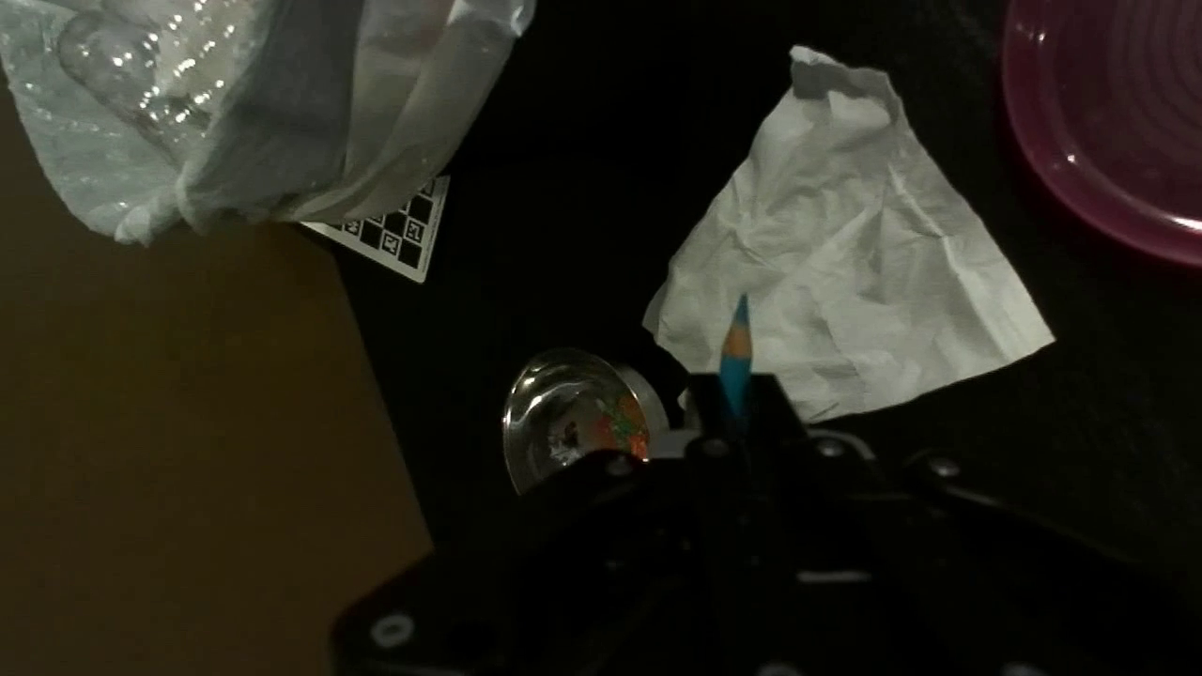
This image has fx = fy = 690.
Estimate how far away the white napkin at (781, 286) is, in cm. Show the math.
Actual size ≈ 18.0 cm
Edge pixels: (675, 356), (946, 180)
Size in the image = √((946 − 675)² + (356 − 180)²) = 323 px
Distance = focal length × actual size / size in the image = 690 × 18.0 / 323 = 38.5 cm
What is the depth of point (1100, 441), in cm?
30.6
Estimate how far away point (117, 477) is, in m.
0.456
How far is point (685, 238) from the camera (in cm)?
42.2
